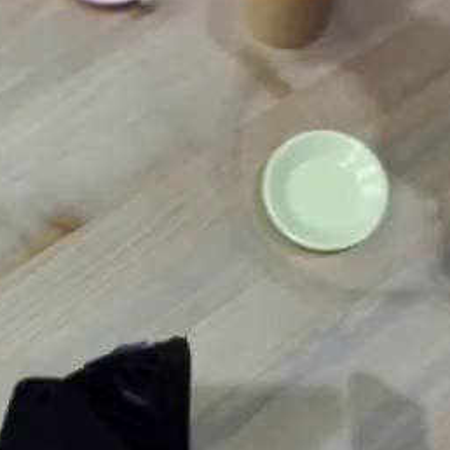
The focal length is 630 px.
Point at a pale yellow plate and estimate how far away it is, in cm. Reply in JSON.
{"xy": [327, 185], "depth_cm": 40.8}
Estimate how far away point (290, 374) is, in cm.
38.9
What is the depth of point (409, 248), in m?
0.407
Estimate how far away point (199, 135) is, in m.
0.415
